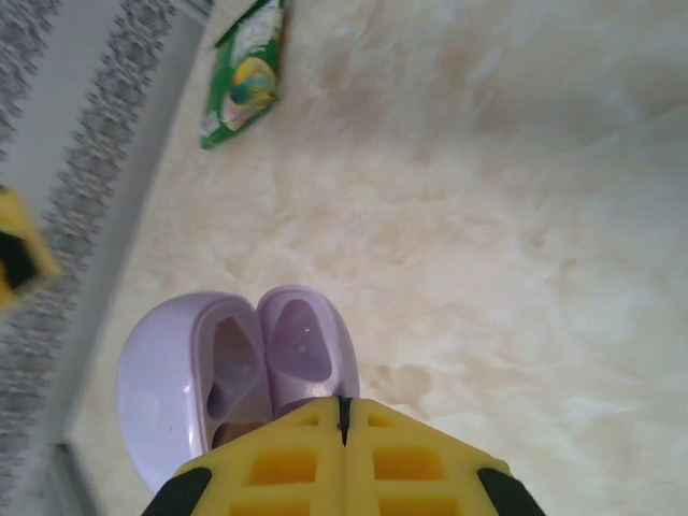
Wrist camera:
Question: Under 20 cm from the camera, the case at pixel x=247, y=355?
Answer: yes

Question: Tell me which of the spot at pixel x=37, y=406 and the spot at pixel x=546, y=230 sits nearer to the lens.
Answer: The nearer one is the spot at pixel x=546, y=230.

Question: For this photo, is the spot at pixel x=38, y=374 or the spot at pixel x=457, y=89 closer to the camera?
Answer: The spot at pixel x=457, y=89, I think.

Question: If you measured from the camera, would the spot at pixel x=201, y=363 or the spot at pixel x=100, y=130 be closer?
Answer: The spot at pixel x=201, y=363, it seems.

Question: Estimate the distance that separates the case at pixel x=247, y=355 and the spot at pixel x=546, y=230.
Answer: My estimate is 17.5 cm.

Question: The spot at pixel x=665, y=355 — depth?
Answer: About 16.8 cm.

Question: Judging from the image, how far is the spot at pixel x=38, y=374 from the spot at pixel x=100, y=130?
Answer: Straight line: 36.8 cm.

